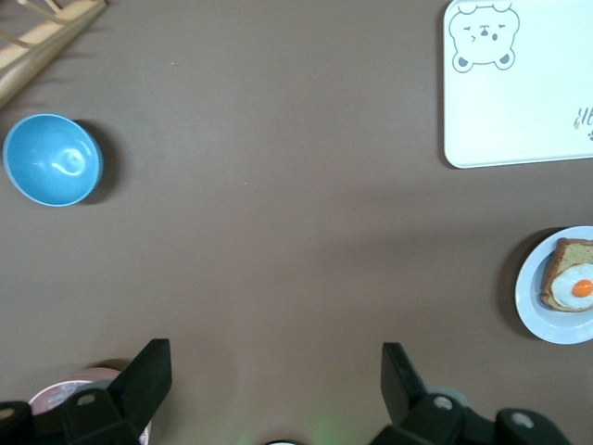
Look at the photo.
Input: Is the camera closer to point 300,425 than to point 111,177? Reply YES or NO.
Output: NO
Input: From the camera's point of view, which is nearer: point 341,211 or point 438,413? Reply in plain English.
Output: Comparing point 341,211 with point 438,413, the nearer to the camera is point 438,413.
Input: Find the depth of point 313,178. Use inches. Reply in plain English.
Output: From where the picture was taken, point 313,178 is about 23.7 inches away.
